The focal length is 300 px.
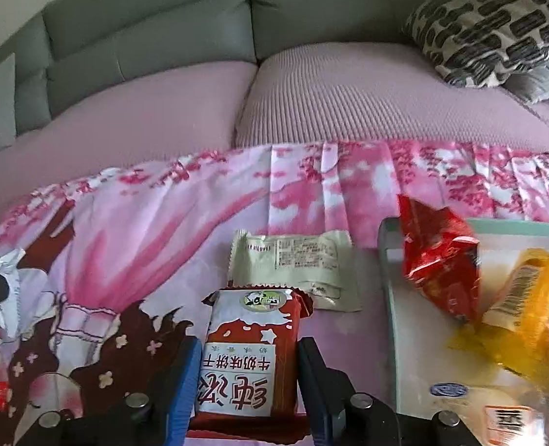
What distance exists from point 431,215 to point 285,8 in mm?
813

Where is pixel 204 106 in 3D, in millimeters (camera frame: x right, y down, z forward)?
(-123, -217, 510)

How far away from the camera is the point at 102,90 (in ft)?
2.572

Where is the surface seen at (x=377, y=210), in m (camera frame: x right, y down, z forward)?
(0.084, -0.012, 0.236)

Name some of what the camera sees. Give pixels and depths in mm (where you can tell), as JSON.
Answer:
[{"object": "patterned cushion", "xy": [498, 26]}, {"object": "pink cartoon-print cloth", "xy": [152, 233], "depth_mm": 255}, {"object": "yellow packet", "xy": [533, 305]}, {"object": "beige packet", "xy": [293, 257], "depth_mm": 198}, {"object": "red packet", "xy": [435, 257], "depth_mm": 147}, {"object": "red-and-white biscuit packet", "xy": [250, 354], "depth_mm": 112}]

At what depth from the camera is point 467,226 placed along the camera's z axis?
148mm

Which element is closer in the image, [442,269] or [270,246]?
[442,269]

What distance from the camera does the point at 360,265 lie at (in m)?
0.204

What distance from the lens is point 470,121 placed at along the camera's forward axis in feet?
1.113

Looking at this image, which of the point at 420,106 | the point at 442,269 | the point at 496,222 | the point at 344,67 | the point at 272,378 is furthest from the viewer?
the point at 344,67

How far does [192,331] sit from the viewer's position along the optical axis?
184 mm

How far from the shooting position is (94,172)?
39.1cm

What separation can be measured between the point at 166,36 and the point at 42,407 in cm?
94.0

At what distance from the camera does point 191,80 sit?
2.084 feet

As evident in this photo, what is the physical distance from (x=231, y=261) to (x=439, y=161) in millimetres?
236

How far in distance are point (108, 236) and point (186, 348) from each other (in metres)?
0.205

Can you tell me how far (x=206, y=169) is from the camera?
31.0 centimetres

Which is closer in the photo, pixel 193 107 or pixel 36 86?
pixel 193 107
